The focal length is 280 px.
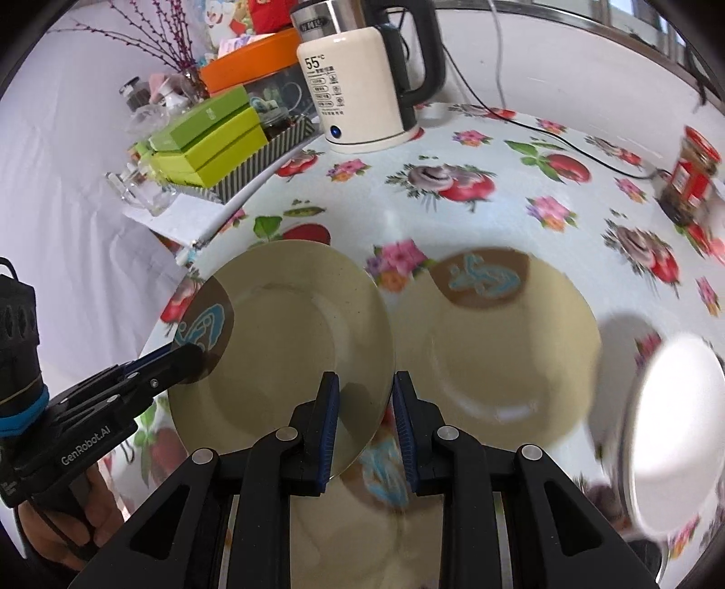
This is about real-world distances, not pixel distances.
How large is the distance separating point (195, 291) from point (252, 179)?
0.217m

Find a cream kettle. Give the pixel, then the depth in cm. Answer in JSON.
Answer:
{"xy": [363, 91], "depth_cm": 26.5}

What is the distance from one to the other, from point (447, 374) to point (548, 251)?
0.146m

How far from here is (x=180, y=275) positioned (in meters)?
0.982

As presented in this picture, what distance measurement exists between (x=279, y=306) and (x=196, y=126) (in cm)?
37.5

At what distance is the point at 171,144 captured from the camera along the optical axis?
30.8cm

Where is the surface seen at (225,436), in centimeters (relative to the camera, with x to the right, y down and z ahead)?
(-7.9, 7.4, 13.5)

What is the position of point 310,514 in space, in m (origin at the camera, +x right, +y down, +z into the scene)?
(-0.034, 0.136, 0.144)

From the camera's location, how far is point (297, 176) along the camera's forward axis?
13.65 inches

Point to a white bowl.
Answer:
(675, 435)

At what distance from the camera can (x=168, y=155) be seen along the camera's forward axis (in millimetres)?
355

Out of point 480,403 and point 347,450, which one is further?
point 480,403

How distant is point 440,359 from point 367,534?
0.407 feet

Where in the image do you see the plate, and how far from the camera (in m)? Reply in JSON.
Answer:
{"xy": [290, 335], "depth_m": 0.151}

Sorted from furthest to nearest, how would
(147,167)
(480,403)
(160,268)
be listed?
1. (160,268)
2. (147,167)
3. (480,403)

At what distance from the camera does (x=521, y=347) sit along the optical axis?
0.542 ft

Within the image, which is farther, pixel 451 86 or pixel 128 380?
pixel 451 86

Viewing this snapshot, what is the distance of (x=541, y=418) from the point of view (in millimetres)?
134

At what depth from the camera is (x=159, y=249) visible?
861 millimetres

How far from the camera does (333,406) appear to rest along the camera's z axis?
0.316 feet
